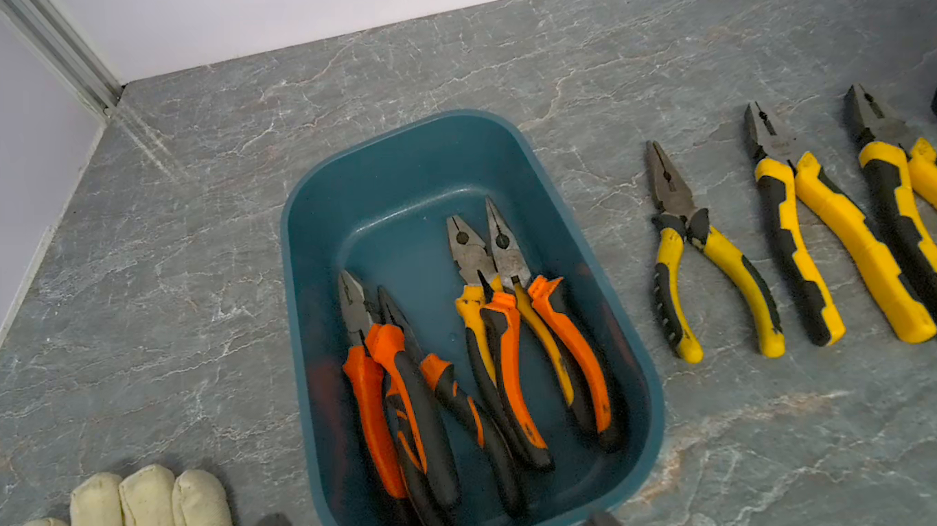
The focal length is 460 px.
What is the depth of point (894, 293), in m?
0.249
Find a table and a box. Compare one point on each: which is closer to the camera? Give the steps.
Table: pixel (758, 512), depth: about 22.7 cm
Box: pixel (387, 186), depth: about 34.4 cm
Compare the depths: 22.7 < 34.4
Answer: table
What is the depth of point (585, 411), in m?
0.247
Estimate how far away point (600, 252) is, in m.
0.313
